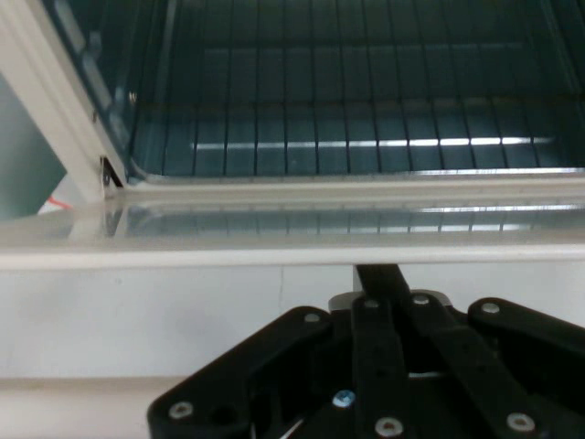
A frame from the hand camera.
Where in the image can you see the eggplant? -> can't see any eggplant
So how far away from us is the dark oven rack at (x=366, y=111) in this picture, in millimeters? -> 483
